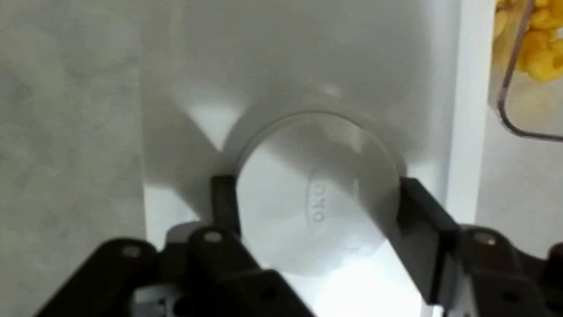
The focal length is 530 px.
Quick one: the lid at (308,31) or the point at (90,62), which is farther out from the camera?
the point at (90,62)
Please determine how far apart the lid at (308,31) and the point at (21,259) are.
48.2 cm
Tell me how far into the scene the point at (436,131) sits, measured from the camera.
17.7 cm
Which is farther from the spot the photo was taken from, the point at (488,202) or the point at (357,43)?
the point at (488,202)
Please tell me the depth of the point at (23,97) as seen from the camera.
45.5 cm
